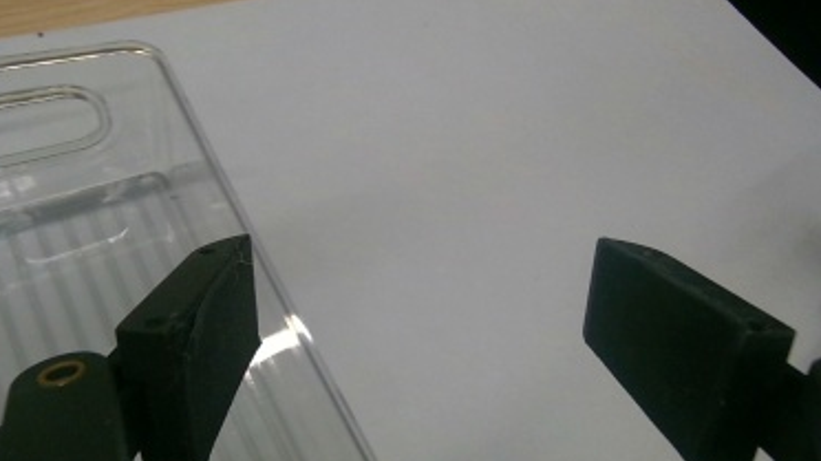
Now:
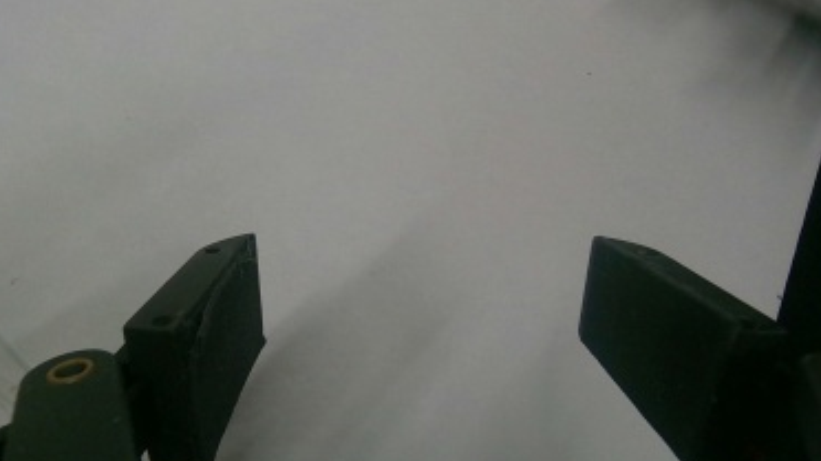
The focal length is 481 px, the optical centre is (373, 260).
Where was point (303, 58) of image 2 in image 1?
[575, 412]
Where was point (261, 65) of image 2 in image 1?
[548, 417]
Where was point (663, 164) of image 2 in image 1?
out of view
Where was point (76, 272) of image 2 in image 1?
out of view
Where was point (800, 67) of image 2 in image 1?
out of view
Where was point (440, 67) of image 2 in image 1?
hidden
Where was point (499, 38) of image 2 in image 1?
hidden
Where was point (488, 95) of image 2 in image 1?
hidden
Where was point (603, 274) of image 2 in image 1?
on the gripper
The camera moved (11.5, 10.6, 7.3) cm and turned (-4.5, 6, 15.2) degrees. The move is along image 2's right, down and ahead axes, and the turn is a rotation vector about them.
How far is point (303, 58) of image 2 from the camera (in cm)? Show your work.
Match in image 1: (575, 412)
Lens distortion: small
Corrected for the turn = (575, 412) rotated by (4.5, -6, -15.2) degrees = (541, 319)
Parallax in y = 319 - 58 = 261 px
Pixels from centre = 319 - 260 = 59 px
Depth = (focal length * move down - pixels from centre * move ahead) / parallax = (481 * 10.6 - 59 * 7.3) / 261 = (5098.6 - 430.7) / 261 = 4667.9 / 261 = 17.9 cm
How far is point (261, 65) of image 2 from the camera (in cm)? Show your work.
Match in image 1: (548, 417)
Lens distortion: small
Corrected for the turn = (548, 417) rotated by (4.5, -6, -15.2) degrees = (519, 330)
Parallax in y = 330 - 65 = 265 px
Pixels from centre = 330 - 260 = 70 px
Depth = (focal length * move down - pixels from centre * move ahead) / parallax = (481 * 10.6 - 70 * 7.3) / 265 = (5098.6 - 511) / 265 = 4587.6 / 265 = 17.3 cm
